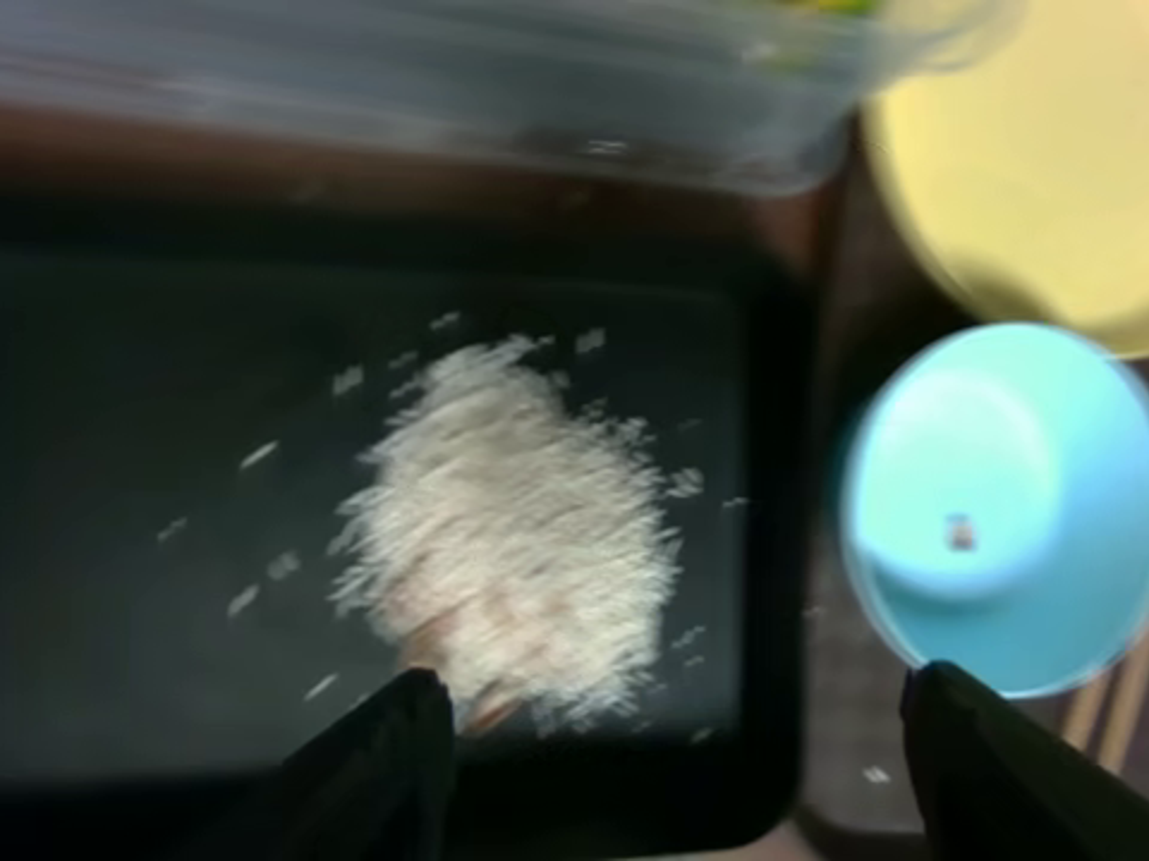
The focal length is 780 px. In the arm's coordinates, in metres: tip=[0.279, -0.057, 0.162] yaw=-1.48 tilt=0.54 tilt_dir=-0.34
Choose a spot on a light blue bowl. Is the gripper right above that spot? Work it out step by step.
Light blue bowl: pixel (1013, 536)
Going straight down, the gripper lands at: (545, 548)
Gap right in the image: about 0.175 m
Gap up in the image: about 0.001 m
Image right, in the arm's axes = (cos(yaw), sin(yaw)) = (cos(-1.48), sin(-1.48)) = (0.091, -0.996)
Image up, in the arm's axes = (-sin(yaw), cos(yaw)) = (0.996, 0.091)
Move = gap right * image right + gap up * image up = 0.175 * (0.091, -0.996) + 0.001 * (0.996, 0.091) = (0.017, -0.174) m
Target = tip + move = (0.279, -0.057) + (0.017, -0.174) = (0.296, -0.231) m
Distance to move = sqrt(0.017^2 + (-0.174)^2) = 0.175 m
Lined up (within 0.02 m)? 0.175 >= 0.02, so no
